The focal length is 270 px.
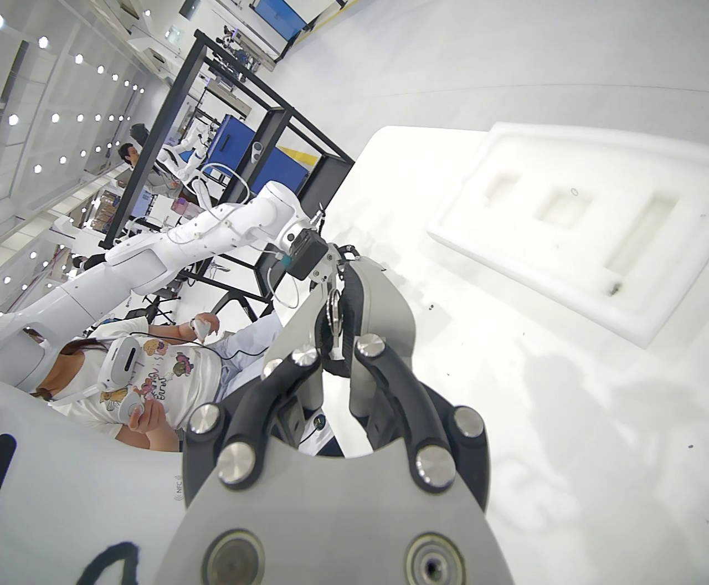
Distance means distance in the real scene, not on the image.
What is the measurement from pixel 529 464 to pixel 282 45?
7.575 meters

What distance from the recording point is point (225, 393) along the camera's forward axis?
0.888 meters

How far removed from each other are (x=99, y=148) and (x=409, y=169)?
7.094 metres

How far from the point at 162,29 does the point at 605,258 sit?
300.79 inches

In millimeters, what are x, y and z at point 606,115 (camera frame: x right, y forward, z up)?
(959, 818, 602)

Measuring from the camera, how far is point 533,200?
1.093ft

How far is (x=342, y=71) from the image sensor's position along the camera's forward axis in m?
2.889

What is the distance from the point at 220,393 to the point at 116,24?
655.3 cm

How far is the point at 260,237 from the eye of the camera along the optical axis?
0.476m

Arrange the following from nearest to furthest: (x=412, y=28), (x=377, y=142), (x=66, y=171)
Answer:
1. (x=377, y=142)
2. (x=412, y=28)
3. (x=66, y=171)

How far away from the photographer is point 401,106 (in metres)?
1.794

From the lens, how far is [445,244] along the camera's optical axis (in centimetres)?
42.7

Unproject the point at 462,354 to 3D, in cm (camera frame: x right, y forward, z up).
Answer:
(17.6, 36.9, -10.0)

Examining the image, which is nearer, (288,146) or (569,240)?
(569,240)

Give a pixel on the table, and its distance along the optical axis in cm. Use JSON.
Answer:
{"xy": [491, 351], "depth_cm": 34.2}

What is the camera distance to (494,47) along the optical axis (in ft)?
4.297

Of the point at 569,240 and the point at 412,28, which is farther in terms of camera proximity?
the point at 412,28

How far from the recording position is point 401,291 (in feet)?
1.594
